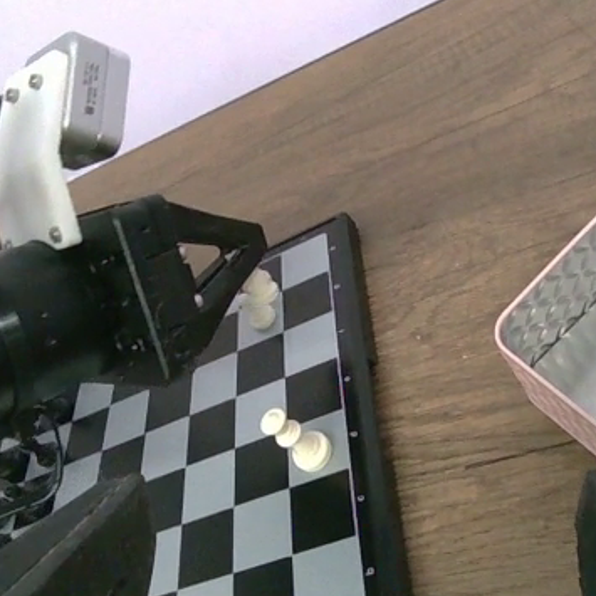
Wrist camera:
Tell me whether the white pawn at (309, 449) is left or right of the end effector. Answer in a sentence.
The lateral correction needed for the white pawn at (309, 449) is to the left.
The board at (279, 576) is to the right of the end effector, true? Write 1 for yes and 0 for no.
0
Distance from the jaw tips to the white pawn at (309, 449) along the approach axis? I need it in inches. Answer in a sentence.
Along where the gripper points, the separation between its tips and the white pawn at (309, 449) is 6.7 inches.
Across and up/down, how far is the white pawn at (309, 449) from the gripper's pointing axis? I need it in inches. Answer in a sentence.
Aligning the claw with the white pawn at (309, 449) in the tool frame takes 0.9 inches left and 5.0 inches down.
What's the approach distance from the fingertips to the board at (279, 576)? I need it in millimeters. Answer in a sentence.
Along the tool axis, the board at (279, 576) sits beyond the tool tip by 131 millimeters.
